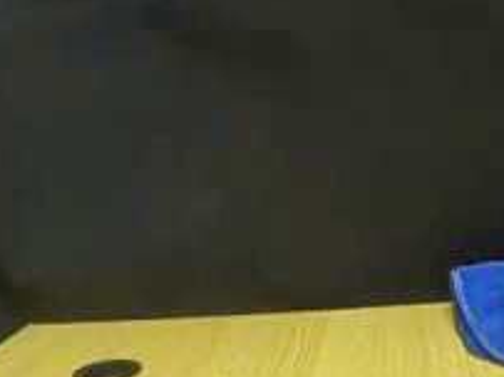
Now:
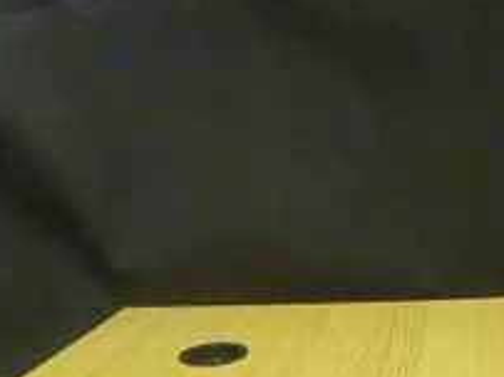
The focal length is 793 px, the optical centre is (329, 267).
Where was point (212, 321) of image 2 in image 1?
[110, 337]
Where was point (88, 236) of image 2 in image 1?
out of view
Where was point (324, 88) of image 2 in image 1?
[210, 98]
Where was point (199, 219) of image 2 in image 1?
[93, 234]
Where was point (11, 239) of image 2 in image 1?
out of view
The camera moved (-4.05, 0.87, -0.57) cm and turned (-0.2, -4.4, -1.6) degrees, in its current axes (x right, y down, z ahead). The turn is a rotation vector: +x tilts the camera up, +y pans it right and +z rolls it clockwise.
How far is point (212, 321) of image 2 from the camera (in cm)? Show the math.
Match in image 1: (110, 337)
Lens distortion: too large to triangulate
Estimated depth ~ 72.7 cm
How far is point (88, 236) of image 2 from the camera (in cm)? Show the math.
Match in image 1: out of view, so can't triangulate
Estimated depth ~ 73.6 cm
